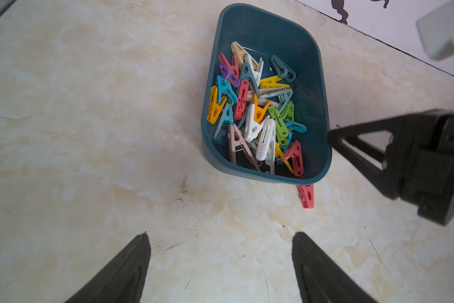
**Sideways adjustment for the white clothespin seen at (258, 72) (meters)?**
right 0.068

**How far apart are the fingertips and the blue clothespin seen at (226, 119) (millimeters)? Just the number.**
179

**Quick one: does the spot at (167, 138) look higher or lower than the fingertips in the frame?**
higher

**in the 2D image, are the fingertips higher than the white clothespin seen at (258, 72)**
no

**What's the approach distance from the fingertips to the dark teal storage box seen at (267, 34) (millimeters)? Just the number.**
288

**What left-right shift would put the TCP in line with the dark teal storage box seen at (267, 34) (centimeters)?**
right 8.5

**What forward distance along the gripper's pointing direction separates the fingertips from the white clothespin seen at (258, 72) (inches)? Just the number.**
10.0

